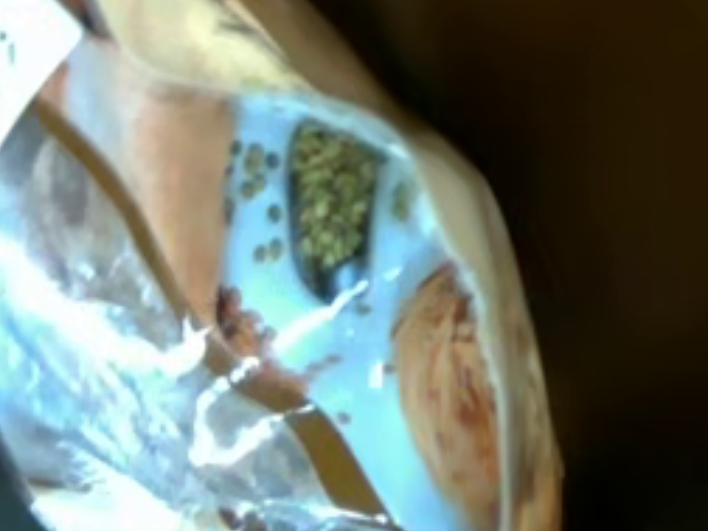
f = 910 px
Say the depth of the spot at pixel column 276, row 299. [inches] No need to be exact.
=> It's 4 inches away.
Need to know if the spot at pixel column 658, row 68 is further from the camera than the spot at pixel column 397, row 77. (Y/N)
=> N
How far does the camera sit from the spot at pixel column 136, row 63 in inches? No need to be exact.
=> Somewhere near 4 inches.
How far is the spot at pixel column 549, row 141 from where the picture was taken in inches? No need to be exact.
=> It's 3 inches away.
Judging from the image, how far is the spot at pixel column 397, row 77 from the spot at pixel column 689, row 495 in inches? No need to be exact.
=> About 2 inches, straight-line.
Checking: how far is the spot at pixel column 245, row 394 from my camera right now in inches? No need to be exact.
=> Roughly 4 inches from the viewpoint.
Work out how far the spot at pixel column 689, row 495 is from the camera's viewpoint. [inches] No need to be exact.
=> Looks like 3 inches.
